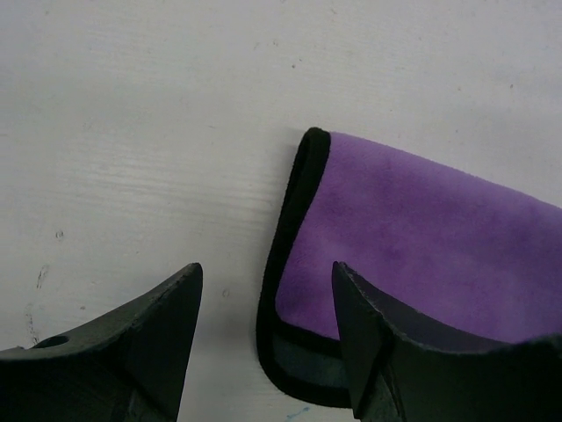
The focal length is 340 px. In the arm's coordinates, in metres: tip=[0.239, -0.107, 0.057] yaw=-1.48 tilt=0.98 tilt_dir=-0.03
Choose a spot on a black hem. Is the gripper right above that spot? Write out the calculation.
Black hem: at (313, 153)
Where the gripper would land: (255, 267)
Gap right in the picture ~ 0.024 m
Gap up in the picture ~ 0.057 m
Picture right, in the arm's axes = (cos(yaw), sin(yaw)) = (cos(-1.48), sin(-1.48)) = (0.091, -0.996)
Picture up, in the arm's axes = (-sin(yaw), cos(yaw)) = (0.996, 0.091)
Move = gap right * picture right + gap up * picture up = 0.024 * (0.091, -0.996) + 0.057 * (0.996, 0.091) = (0.059, -0.019) m
Goal = tip + move = (0.239, -0.107) + (0.059, -0.019) = (0.298, -0.126) m
Length of the move = sqrt(0.059**2 + (-0.019)**2) = 0.062 m
Lined up (within 0.02 m)? 0.062 >= 0.02, so no
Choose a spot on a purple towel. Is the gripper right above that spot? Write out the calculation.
Purple towel: at (461, 246)
Where the gripper would land: (255, 267)
Gap right in the picture ~ 0.128 m
Gap up in the picture ~ 0.012 m
Picture right, in the arm's axes = (cos(yaw), sin(yaw)) = (cos(-1.48), sin(-1.48)) = (0.091, -0.996)
Picture up, in the arm's axes = (-sin(yaw), cos(yaw)) = (0.996, 0.091)
Move = gap right * picture right + gap up * picture up = 0.128 * (0.091, -0.996) + 0.012 * (0.996, 0.091) = (0.024, -0.126) m
Goal = tip + move = (0.239, -0.107) + (0.024, -0.126) = (0.263, -0.233) m
Length of the move = sqrt(0.024**2 + (-0.126)**2) = 0.128 m
Lined up (within 0.02 m)? 0.128 >= 0.02, so no
